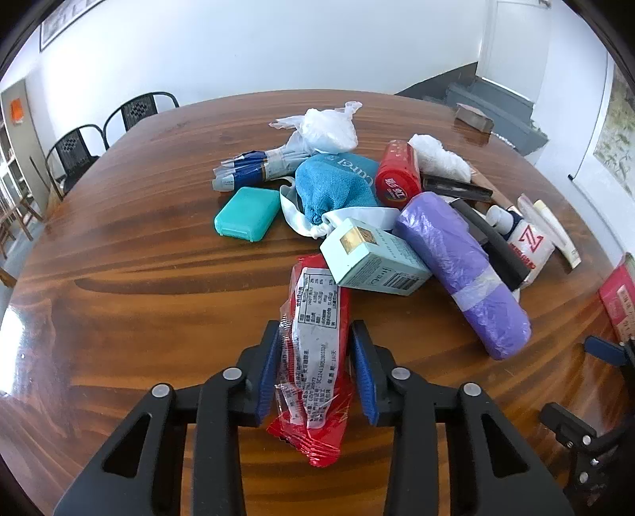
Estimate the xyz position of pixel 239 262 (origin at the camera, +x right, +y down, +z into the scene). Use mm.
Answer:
(-50, -2, 161)

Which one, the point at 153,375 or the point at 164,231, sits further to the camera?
the point at 164,231

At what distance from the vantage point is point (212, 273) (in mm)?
155

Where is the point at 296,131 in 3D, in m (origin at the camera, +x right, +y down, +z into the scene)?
(-0.015, -0.115, 0.188)

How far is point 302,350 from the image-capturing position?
9.7 cm

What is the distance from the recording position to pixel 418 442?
0.046 meters

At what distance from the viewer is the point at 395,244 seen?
0.119 metres

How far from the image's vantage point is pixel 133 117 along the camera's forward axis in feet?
3.656

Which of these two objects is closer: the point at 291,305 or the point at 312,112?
the point at 291,305

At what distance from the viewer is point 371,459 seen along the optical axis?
8.7 cm

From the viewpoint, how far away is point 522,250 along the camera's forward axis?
0.133 meters

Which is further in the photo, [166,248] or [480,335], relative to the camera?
[166,248]

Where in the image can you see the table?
(16, 341)

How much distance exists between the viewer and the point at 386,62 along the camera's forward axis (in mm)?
1249

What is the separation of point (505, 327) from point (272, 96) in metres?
0.606

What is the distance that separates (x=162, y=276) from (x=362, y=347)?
0.144 metres

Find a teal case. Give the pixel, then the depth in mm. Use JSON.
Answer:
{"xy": [247, 213], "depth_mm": 173}

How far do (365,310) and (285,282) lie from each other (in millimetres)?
52

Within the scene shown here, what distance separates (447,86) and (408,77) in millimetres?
376
